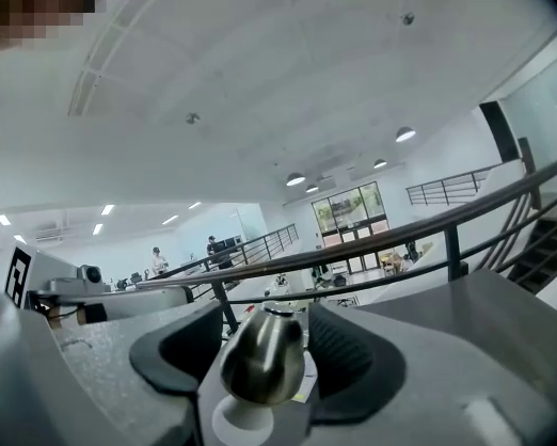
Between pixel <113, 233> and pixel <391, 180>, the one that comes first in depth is pixel <113, 233>.
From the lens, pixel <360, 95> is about 3.04 m away.
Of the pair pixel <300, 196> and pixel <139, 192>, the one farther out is pixel <300, 196>.
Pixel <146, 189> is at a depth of 2.05 m.
